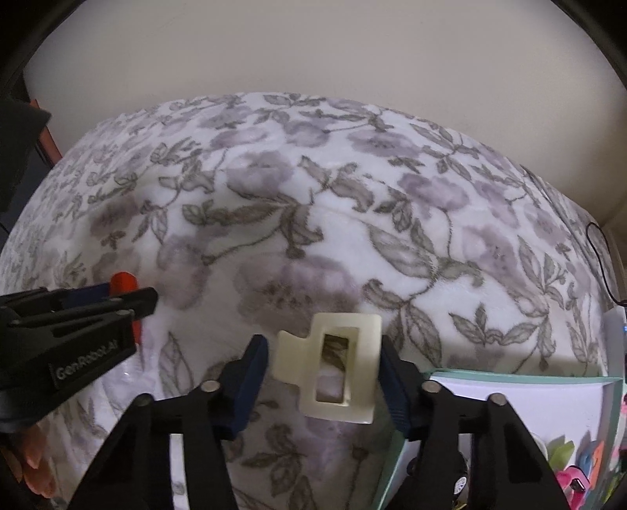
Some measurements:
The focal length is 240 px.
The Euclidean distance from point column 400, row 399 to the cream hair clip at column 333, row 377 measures 0.05 meters.
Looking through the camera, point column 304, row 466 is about 0.10 meters away.
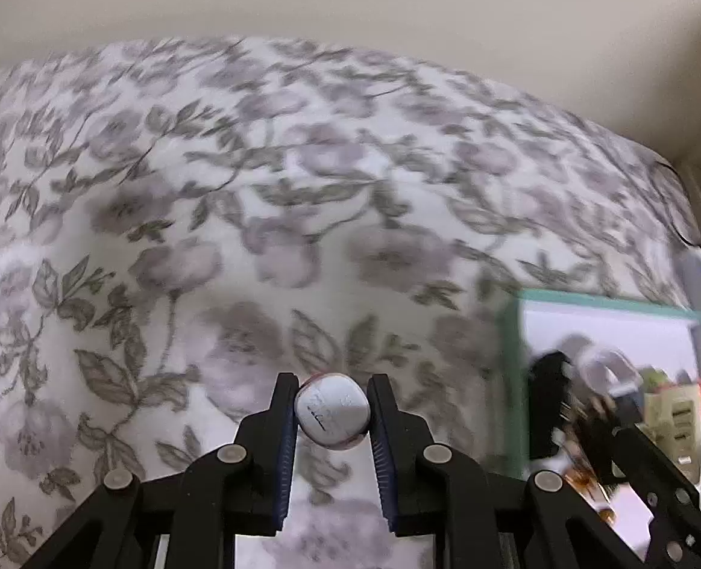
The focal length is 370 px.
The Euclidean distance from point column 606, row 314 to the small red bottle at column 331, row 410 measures 0.27 meters.
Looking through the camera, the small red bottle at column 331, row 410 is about 0.10 meters away.
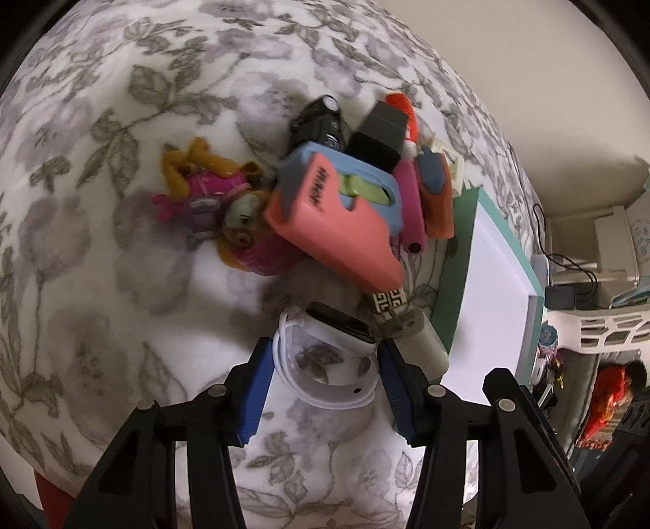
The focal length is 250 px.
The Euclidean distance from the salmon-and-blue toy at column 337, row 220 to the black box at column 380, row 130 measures 0.08 meters.
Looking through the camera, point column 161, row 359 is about 0.10 meters away.
